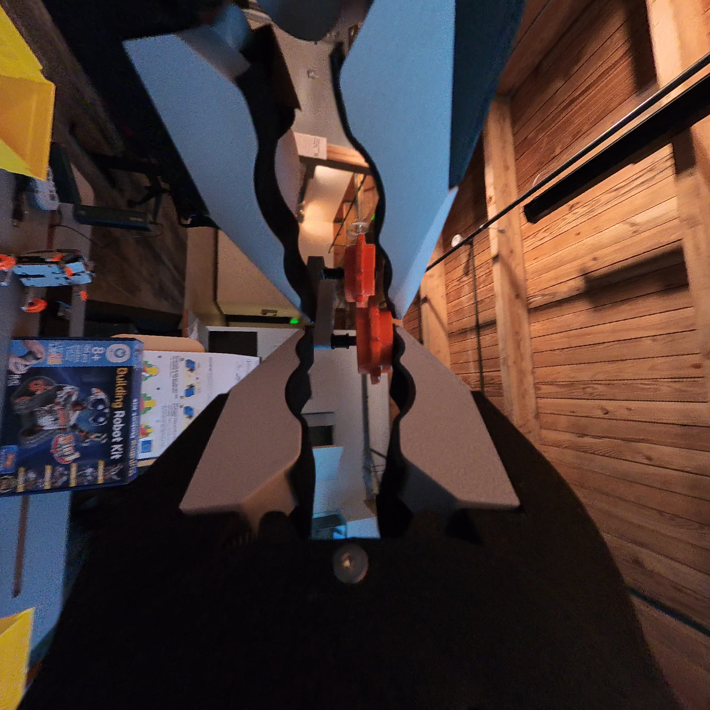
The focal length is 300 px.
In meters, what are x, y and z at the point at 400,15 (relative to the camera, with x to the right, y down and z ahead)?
(0.009, -0.065, 0.057)

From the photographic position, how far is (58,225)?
29.89 inches

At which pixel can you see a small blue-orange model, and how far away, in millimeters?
(50, 269), 637 millimeters

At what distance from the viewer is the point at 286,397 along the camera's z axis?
0.301ft

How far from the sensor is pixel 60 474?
2.002ft

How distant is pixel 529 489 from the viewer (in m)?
0.066

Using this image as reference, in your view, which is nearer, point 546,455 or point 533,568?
point 533,568

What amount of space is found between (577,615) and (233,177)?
0.120m

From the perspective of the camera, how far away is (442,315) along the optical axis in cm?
377.7

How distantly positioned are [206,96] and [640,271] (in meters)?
2.570

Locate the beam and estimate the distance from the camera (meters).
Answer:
(323,307), 0.136 meters

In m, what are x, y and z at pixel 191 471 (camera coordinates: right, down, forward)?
(-0.038, 0.027, 0.070)

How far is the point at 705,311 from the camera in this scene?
54.32 inches

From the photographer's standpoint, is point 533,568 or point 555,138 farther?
point 555,138

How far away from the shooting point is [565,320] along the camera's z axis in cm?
230.2

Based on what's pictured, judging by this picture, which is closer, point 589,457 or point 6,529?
point 6,529

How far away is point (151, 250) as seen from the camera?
330.0 centimetres

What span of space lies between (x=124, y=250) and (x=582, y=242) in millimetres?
3772

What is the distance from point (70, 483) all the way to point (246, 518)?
2.688ft
